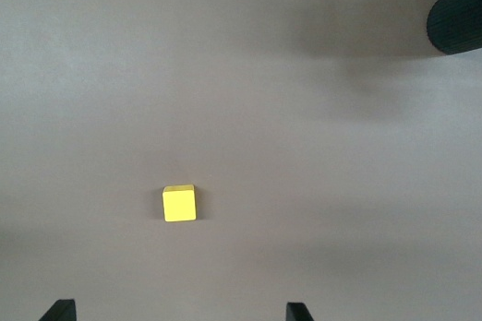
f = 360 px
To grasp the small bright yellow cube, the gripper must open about 1.9 in.
